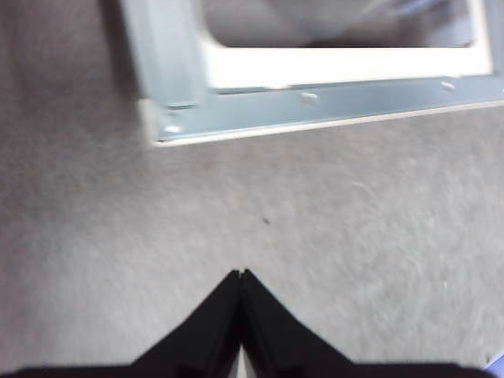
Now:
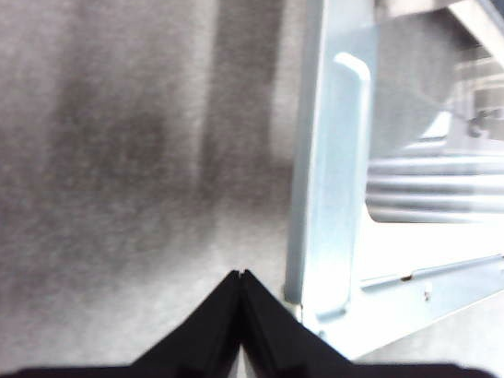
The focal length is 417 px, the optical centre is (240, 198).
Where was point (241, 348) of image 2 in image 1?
on the gripper
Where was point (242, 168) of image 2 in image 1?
hidden
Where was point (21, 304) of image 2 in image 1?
[25, 144]
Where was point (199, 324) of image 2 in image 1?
on the gripper
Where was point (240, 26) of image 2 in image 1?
out of view
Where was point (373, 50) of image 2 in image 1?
out of view
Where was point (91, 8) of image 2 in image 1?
out of view
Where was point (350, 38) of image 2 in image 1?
out of view
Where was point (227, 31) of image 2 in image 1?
out of view
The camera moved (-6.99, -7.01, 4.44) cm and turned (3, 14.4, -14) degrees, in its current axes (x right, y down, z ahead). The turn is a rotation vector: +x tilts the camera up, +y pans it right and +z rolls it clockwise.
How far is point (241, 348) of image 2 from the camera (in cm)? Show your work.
Same point in image 1: it moves with the camera, so can't triangulate
Estimated depth: about 11.5 cm
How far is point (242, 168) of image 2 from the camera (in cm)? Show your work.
Same point in image 1: hidden, so can't triangulate
Estimated depth: about 16.6 cm
